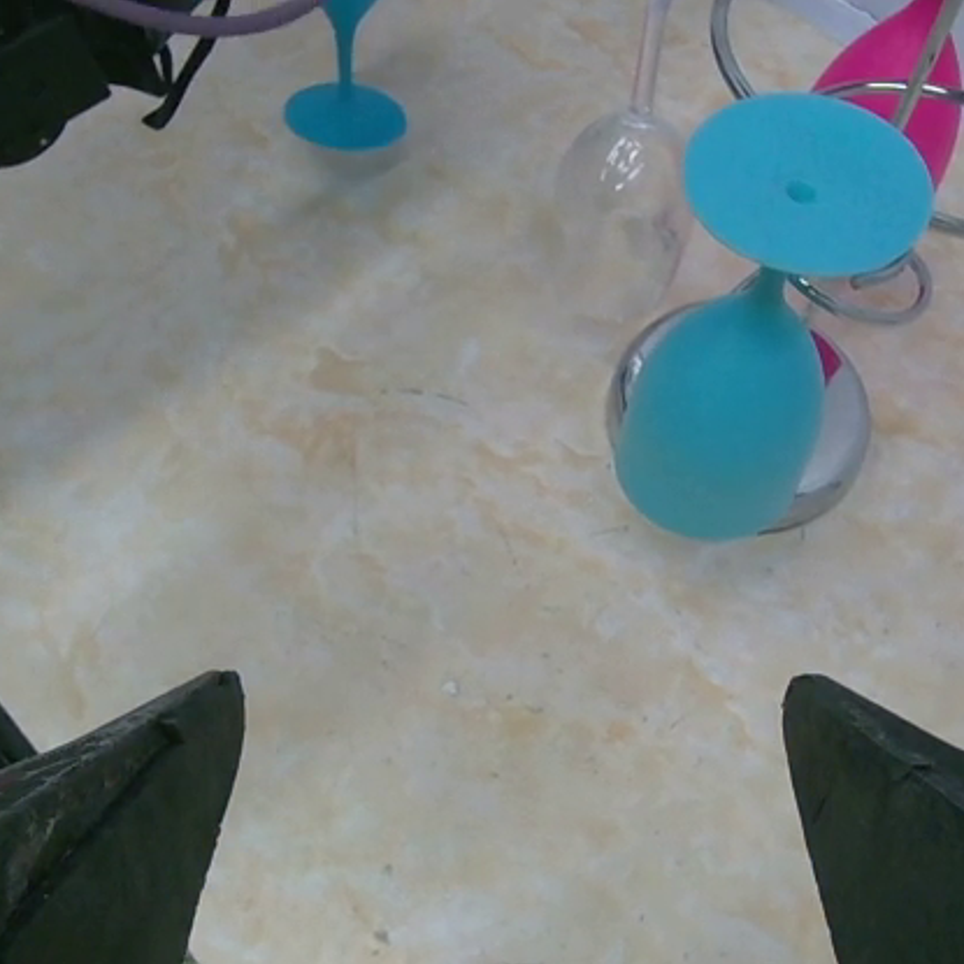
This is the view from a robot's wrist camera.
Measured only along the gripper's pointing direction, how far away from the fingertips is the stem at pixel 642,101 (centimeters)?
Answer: ~31.7 centimeters
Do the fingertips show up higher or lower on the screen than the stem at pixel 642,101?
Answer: Lower
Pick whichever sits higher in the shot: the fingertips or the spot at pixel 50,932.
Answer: The fingertips
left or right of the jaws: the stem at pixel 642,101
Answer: Right
